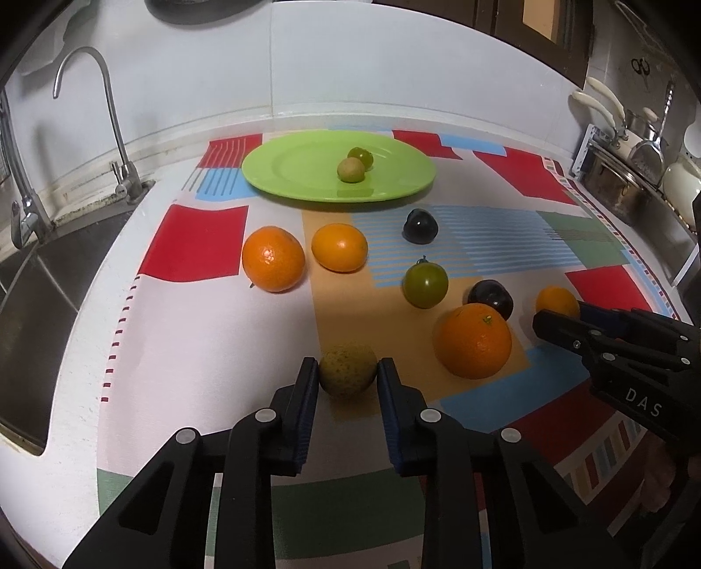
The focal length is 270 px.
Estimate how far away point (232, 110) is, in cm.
31.3
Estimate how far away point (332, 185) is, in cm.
25.1
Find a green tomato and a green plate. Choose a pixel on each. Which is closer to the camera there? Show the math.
Green tomato: at (424, 285), depth ≈ 15.0 cm
Green plate: at (298, 164), depth ≈ 28.1 cm
Compare the depths: 15.0 < 28.1
Closer to the camera: green tomato
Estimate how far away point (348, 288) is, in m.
0.171
